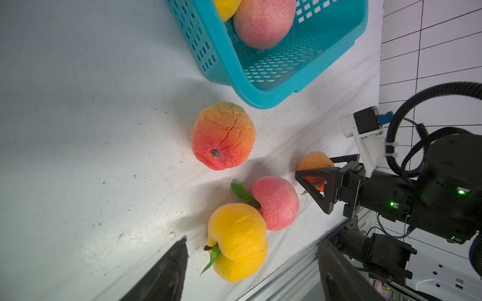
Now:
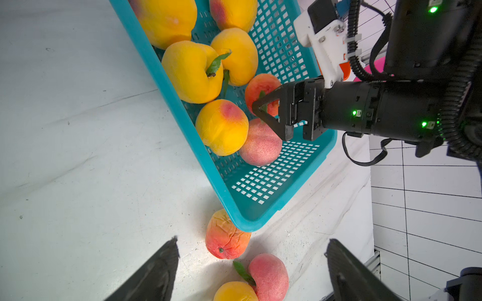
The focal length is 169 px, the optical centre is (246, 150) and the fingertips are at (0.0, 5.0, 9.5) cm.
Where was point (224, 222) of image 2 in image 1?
[217, 113]
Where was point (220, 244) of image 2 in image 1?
[212, 141]
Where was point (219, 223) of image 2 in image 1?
[210, 116]
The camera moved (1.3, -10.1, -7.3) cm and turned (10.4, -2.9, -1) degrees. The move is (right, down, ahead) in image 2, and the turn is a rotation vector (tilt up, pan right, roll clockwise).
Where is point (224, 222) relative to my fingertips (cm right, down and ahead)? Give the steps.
Match in image 1: (217, 113)
Lens distortion: small, but non-square pixels can throw off triangulation
Depth ≈ 24.4 cm
Right of the camera ≈ -3.2 cm
Down from the camera ≈ 9.7 cm
Offset = (right, down, depth) - fingertips = (-3.2, 9.7, 24.4) - (0.0, 5.0, 9.5) = (-3.2, 4.7, 14.9) cm
Would the fingertips close on that exact spot? no
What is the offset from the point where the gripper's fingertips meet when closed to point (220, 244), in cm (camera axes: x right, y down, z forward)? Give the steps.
Match in image 1: (212, 141)
Lens distortion: small, but non-square pixels can throw off triangulation
Depth ≈ 23.4 cm
Right of the camera ≈ -3.7 cm
Down from the camera ≈ 12.2 cm
Offset = (right, down, depth) - fingertips = (-3.7, 12.2, 23.4) - (0.0, 5.0, 9.5) = (-3.7, 7.2, 13.9) cm
Would the fingertips close on that exact spot? no
